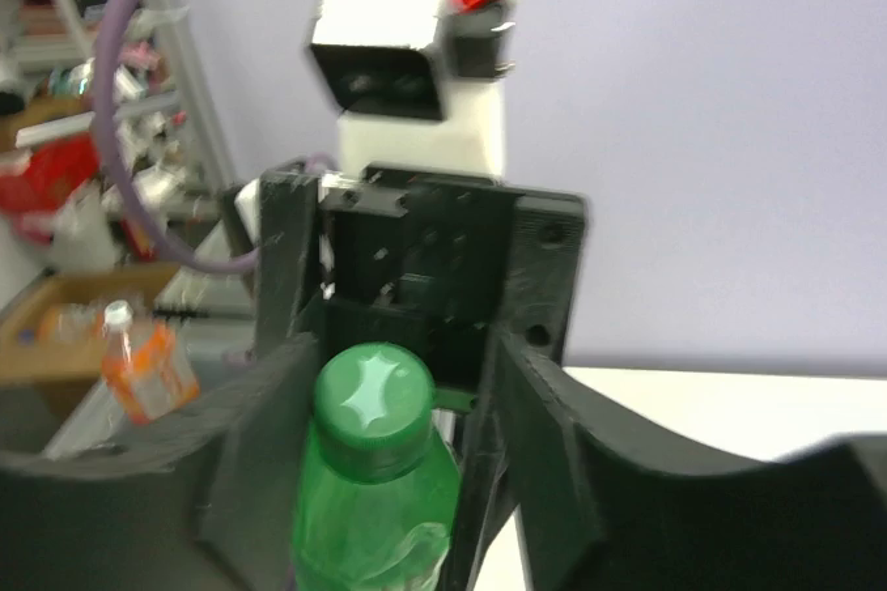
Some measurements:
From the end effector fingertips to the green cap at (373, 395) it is 1.7 cm.
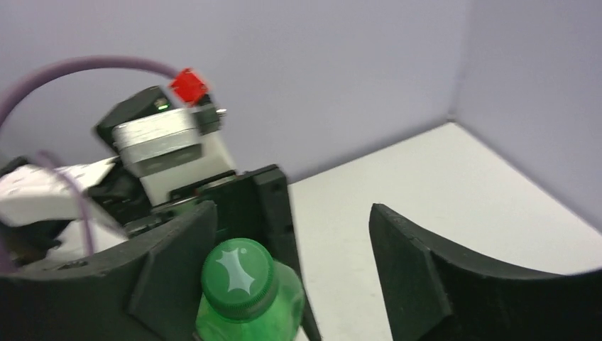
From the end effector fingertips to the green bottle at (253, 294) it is 4.6 cm.
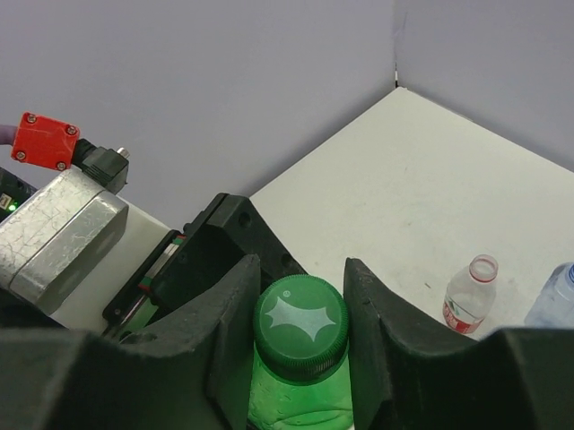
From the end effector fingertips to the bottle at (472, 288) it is 39.4 cm.
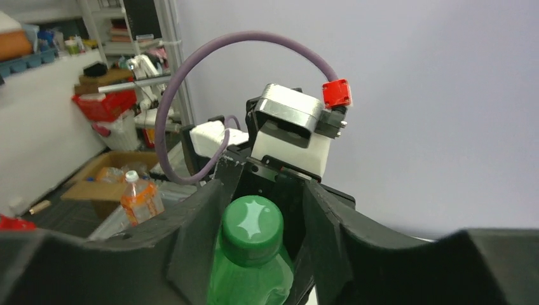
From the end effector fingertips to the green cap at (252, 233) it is 2.8 cm.
